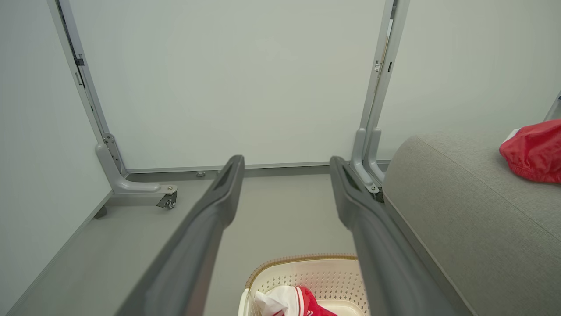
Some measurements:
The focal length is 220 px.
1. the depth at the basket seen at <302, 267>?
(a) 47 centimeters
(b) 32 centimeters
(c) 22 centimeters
a
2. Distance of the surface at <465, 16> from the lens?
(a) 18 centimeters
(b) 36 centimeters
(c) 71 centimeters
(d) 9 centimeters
c
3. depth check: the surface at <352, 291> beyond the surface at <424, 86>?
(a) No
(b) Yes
a
